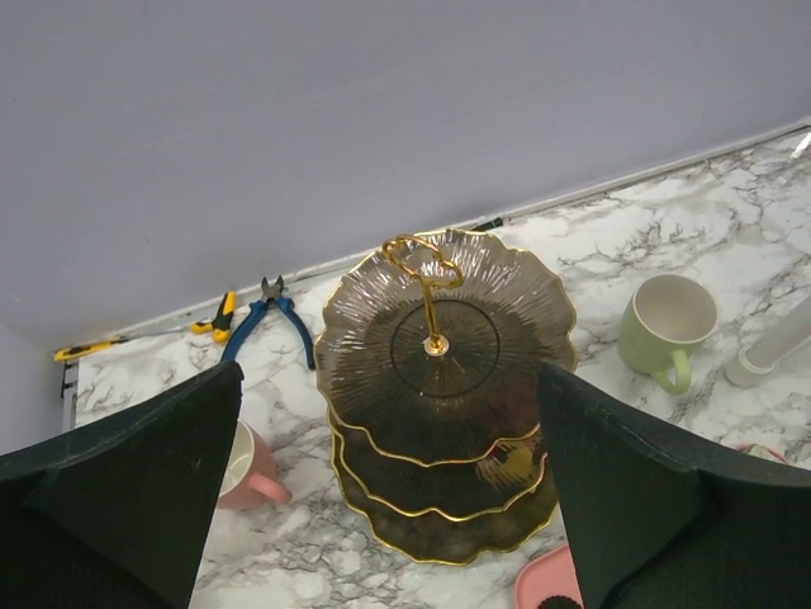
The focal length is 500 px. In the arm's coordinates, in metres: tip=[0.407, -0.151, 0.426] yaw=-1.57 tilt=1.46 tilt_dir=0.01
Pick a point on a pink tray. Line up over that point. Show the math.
Pink tray: pixel (548, 576)
Going straight down, the gripper lands at: (437, 553)
Gap right in the image ~ 0.103 m
Gap up in the image ~ -0.018 m
Image right, in the arm's axes = (cos(yaw), sin(yaw)) = (cos(-1.57), sin(-1.57)) = (0.001, -1.000)
Image up, in the arm's axes = (-sin(yaw), cos(yaw)) = (1.000, 0.001)
Move = gap right * image right + gap up * image up = 0.103 * (0.001, -1.000) + (-0.018) * (1.000, 0.001) = (-0.018, -0.103) m
Target = tip + move = (0.407, -0.151) + (-0.018, -0.103) = (0.389, -0.254) m
Length of the move = sqrt((-0.018)**2 + (-0.103)**2) = 0.105 m
Lined up before the move (within 0.02 m)? 0.105 >= 0.02, so no
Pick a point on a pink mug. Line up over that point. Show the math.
Pink mug: pixel (249, 481)
Going straight down, the gripper lands at: (437, 553)
Gap right in the image ~ -0.169 m
Gap up in the image ~ 0.053 m
Image right, in the arm's axes = (cos(yaw), sin(yaw)) = (cos(-1.57), sin(-1.57)) = (0.001, -1.000)
Image up, in the arm's axes = (-sin(yaw), cos(yaw)) = (1.000, 0.001)
Move = gap right * image right + gap up * image up = -0.169 * (0.001, -1.000) + 0.053 * (1.000, 0.001) = (0.053, 0.169) m
Target = tip + move = (0.407, -0.151) + (0.053, 0.169) = (0.460, 0.018) m
Length of the move = sqrt(0.053**2 + 0.169**2) = 0.177 m
Lined up before the move (within 0.02 m)? 0.177 >= 0.02, so no
